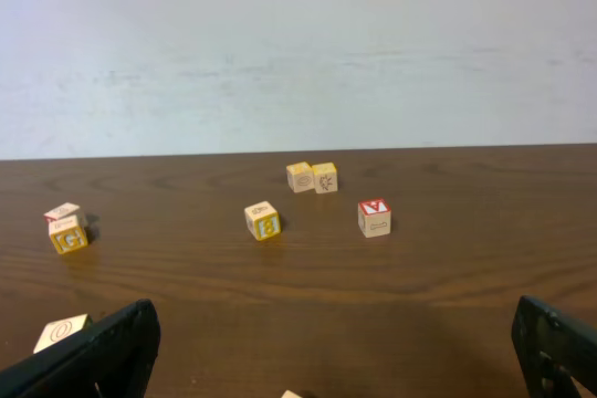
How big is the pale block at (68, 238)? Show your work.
True span ≈ 3.7 cm
Opposite edges: (62, 219), (72, 249)
Span in the image = sqrt((72 - 62)^2 + (249 - 219)^2) = 32 px
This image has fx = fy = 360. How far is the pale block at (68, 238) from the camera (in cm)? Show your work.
Distance from the camera = focal length * true span / span in the image = 360 * 3.7 / 32 = 41.6 cm
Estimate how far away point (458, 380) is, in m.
0.25
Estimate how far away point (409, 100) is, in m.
0.56
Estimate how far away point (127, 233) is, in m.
0.44
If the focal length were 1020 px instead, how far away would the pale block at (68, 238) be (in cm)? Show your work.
Distance from the camera = focal length * true span / span in the image = 1020 * 3.7 / 32 = 117.9 cm
